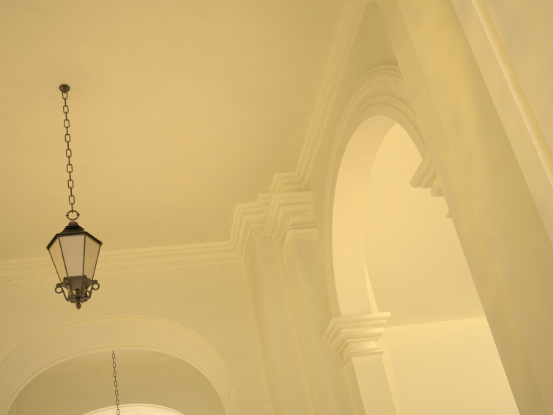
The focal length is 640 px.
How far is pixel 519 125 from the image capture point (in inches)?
89.4

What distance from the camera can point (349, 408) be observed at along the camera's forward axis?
23.5ft

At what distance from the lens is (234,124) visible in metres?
7.82

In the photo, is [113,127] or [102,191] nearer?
[113,127]

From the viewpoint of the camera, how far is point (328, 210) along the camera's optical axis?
25.2ft

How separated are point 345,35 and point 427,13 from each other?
3.10 m

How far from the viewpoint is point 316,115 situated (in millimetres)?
7877

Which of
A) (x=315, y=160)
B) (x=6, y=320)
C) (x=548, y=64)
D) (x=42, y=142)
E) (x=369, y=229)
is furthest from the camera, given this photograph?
(x=369, y=229)

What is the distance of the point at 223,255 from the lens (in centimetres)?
995

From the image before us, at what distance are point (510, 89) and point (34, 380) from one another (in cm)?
1271

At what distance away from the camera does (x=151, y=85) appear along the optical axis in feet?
23.1

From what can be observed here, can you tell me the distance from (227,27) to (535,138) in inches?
191

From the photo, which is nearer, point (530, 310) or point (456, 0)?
point (456, 0)

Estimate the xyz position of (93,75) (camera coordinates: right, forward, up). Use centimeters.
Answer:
(-188, 677, 133)

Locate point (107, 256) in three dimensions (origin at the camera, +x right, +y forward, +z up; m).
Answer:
(-2.55, 9.57, -0.72)

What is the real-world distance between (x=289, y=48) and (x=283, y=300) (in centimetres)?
332

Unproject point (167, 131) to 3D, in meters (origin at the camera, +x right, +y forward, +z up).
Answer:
(-1.28, 7.68, 0.87)

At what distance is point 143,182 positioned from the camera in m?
8.39

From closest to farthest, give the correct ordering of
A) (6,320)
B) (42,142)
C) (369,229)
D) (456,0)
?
(456,0)
(42,142)
(6,320)
(369,229)

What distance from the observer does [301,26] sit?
6.82 metres

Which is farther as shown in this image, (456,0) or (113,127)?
(113,127)

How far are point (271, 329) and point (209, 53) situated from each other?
3591 mm

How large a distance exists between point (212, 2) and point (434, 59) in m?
3.15
